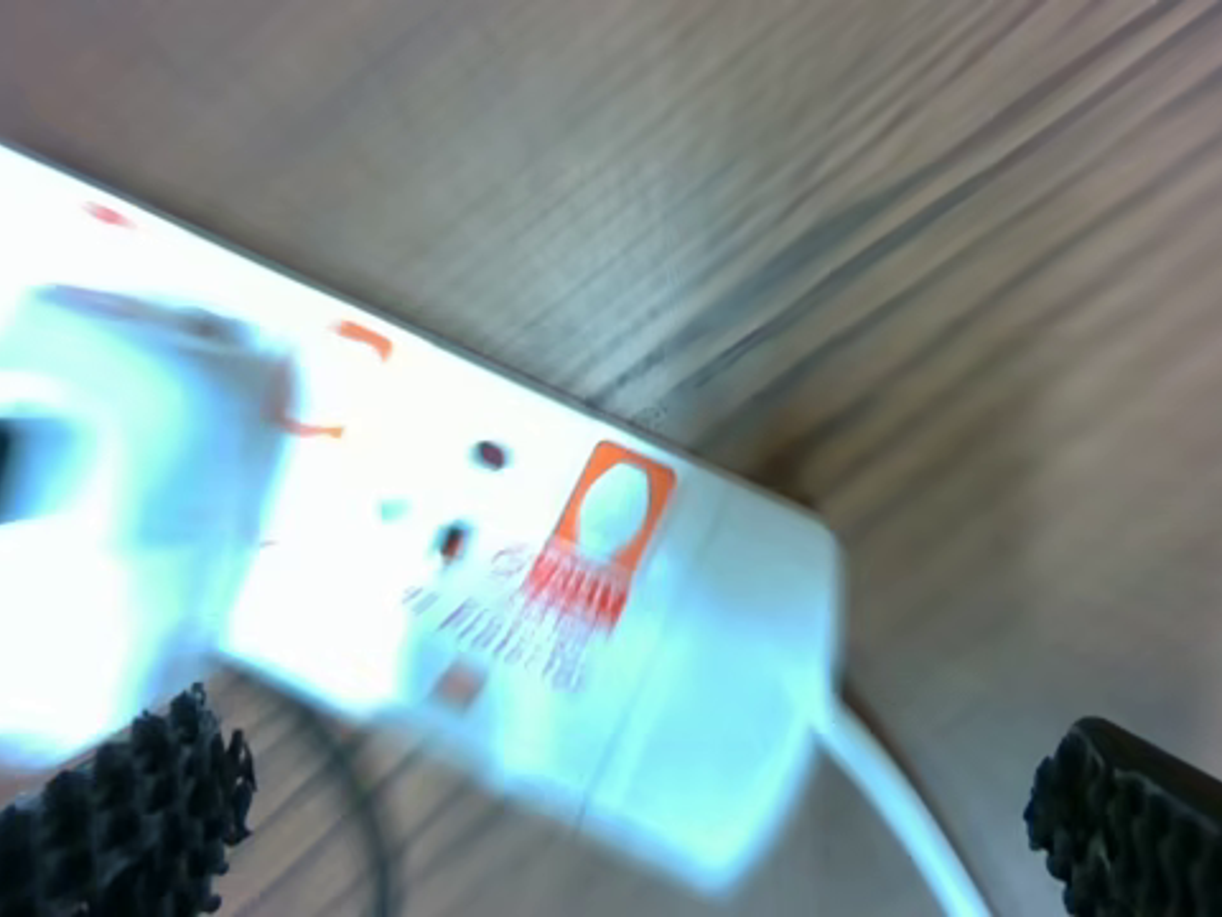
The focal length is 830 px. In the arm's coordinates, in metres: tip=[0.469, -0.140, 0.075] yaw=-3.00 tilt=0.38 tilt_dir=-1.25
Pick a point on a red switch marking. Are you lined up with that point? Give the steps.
Red switch marking: pixel (604, 531)
Spot straight below the gripper: (682, 627)
Error right in the picture ≈ -0.015 m
Error up in the picture ≈ 0.017 m
Picture right, in the arm's axes = (cos(yaw), sin(yaw)) = (cos(-3.00), sin(-3.00)) = (-0.990, -0.141)
Picture up, in the arm's axes = (-sin(yaw), cos(yaw)) = (0.141, -0.990)
Move = error right * picture right + error up * picture up = -0.015 * (-0.990, -0.141) + 0.017 * (0.141, -0.990) = (0.017, -0.015) m
New position = tip + move = (0.469, -0.140) + (0.017, -0.015) = (0.486, -0.155) m
Distance to move = sqrt(0.017^2 + (-0.015)^2) = 0.023 m
Lined up (within 0.02 m)? 0.023 >= 0.02, so no
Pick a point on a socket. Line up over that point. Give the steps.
Socket: pixel (403, 551)
Spot straight below the gripper: (682, 627)
Error right in the picture ≈ -0.053 m
Error up in the picture ≈ 0.013 m
Picture right, in the arm's axes = (cos(yaw), sin(yaw)) = (cos(-3.00), sin(-3.00)) = (-0.990, -0.141)
Picture up, in the arm's axes = (-sin(yaw), cos(yaw)) = (0.141, -0.990)
Move = error right * picture right + error up * picture up = -0.053 * (-0.990, -0.141) + 0.013 * (0.141, -0.990) = (0.054, -0.005) m
New position = tip + move = (0.469, -0.140) + (0.054, -0.005) = (0.523, -0.145) m
Distance to move = sqrt(0.054^2 + (-0.005)^2) = 0.054 m
Lined up already (within 0.02 m)? 0.054 >= 0.02, so no
